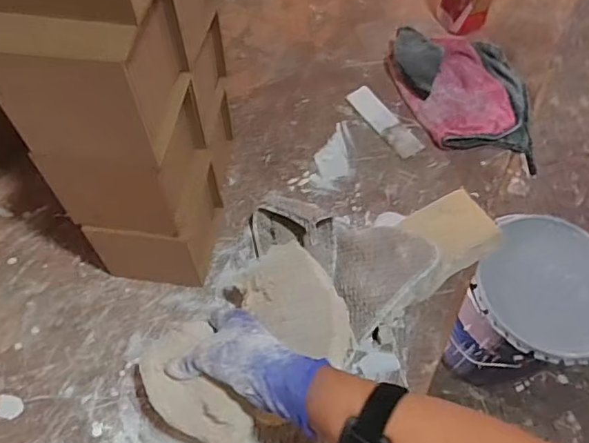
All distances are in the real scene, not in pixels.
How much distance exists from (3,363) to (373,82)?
23.28 inches

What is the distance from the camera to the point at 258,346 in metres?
0.42

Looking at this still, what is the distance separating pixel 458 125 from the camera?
0.75m

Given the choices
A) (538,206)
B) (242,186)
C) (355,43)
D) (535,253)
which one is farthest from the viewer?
(538,206)

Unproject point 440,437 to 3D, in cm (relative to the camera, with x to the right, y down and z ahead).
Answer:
(9.2, 13.7, 34.0)

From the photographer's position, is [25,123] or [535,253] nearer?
[25,123]

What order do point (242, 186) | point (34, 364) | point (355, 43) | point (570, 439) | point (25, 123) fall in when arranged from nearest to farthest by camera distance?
point (25, 123) < point (34, 364) < point (242, 186) < point (355, 43) < point (570, 439)

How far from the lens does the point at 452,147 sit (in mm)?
728

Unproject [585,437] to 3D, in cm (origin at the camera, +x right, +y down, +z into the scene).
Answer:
(64.3, 47.7, 118.4)

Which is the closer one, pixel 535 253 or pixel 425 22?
pixel 425 22

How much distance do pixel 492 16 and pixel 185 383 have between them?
0.78 m

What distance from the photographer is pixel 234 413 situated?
1.519 ft

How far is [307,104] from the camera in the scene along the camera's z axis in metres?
0.77

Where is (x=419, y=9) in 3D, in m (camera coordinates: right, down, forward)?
(0.203, -0.343, 0.871)

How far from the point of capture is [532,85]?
2.603ft

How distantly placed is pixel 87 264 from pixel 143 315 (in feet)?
0.32

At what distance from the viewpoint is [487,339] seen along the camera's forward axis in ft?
3.47

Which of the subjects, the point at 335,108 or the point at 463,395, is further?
the point at 463,395

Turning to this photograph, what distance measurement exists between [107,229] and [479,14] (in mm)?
643

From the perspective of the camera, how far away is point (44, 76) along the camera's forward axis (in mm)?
364

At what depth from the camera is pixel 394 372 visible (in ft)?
1.87

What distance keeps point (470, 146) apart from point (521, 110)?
99mm

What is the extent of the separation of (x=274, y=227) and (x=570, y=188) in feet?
3.99
